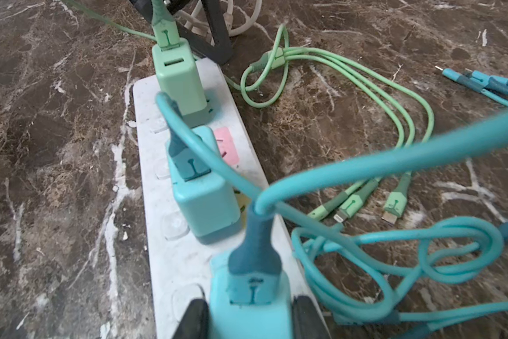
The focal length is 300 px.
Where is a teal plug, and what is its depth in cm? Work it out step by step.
Location: (253, 260)
Endpoints: (254, 212), (254, 304)
Apparent span = 304 − 212 = 92 px
True span ≈ 2.4 cm
Depth = focal length × true span / apparent span = 300 × 2.4 / 92 = 7.8 cm
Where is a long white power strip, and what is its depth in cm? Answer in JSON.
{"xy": [179, 256], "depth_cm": 16.3}
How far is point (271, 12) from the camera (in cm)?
35.5
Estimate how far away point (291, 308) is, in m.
0.078
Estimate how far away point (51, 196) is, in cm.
23.9
